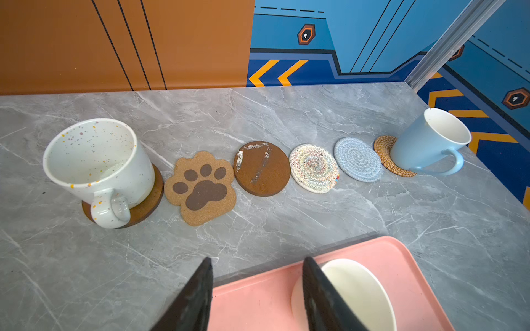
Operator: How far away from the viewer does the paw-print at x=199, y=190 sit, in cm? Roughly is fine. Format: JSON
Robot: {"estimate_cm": 31}
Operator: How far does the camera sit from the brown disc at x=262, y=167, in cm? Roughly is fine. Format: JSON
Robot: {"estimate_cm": 35}
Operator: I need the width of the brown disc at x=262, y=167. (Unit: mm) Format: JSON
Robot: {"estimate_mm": 107}
